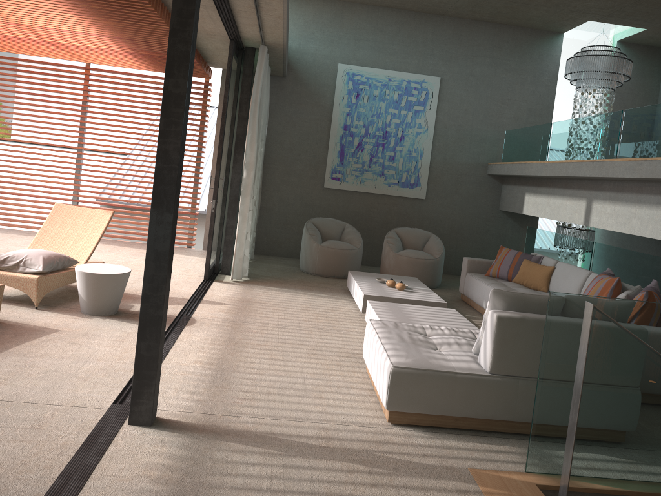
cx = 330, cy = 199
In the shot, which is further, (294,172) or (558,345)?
(294,172)

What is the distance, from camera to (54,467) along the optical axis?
2.60 m

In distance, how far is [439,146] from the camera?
9.60m

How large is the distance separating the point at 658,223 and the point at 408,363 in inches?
142

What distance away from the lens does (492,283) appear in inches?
265

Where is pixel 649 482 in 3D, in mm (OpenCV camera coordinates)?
(1729, 1530, 3090)

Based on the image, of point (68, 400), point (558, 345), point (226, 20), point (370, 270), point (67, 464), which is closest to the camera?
point (67, 464)

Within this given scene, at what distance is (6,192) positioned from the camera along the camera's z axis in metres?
9.14

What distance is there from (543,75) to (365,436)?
8.07m

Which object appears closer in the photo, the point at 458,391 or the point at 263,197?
the point at 458,391

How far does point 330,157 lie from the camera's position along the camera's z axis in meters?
9.43

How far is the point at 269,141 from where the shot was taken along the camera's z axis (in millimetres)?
9374

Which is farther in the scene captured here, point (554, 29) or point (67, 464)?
point (554, 29)

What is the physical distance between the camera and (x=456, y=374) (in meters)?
3.41

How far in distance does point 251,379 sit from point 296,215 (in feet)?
18.6

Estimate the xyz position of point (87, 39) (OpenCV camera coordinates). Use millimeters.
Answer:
(-3016, -1997, 7078)

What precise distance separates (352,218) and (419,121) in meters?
1.97

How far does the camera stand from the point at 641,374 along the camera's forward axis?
3.06 metres

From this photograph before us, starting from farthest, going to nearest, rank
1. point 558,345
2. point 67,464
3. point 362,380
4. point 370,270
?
point 370,270
point 362,380
point 558,345
point 67,464

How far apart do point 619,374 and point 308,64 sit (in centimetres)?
730

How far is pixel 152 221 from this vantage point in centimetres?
300

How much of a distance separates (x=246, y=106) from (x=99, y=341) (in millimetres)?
3787

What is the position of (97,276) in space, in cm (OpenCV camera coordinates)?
(-200, 65, 491)
